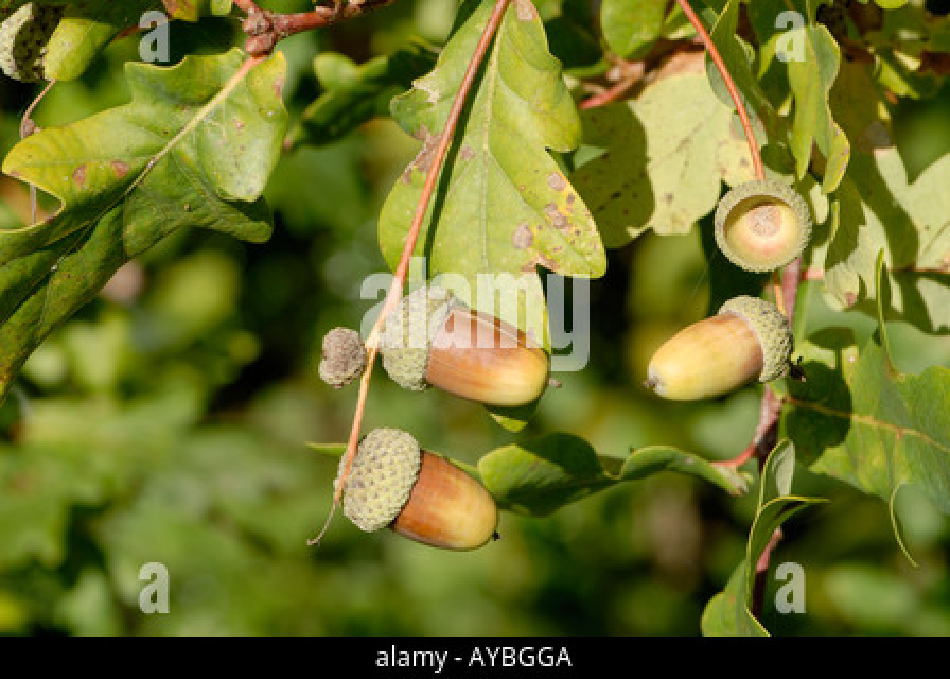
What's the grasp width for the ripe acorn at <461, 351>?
15 mm
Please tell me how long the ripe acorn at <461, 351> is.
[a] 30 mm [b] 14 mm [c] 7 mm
a
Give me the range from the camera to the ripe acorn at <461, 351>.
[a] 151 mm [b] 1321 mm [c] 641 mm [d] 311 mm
d
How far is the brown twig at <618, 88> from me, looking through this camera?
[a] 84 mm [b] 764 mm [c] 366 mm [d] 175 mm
c
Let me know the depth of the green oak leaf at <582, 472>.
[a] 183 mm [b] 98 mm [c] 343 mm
c
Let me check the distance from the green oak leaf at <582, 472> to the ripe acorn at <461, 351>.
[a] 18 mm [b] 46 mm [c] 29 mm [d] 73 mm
b
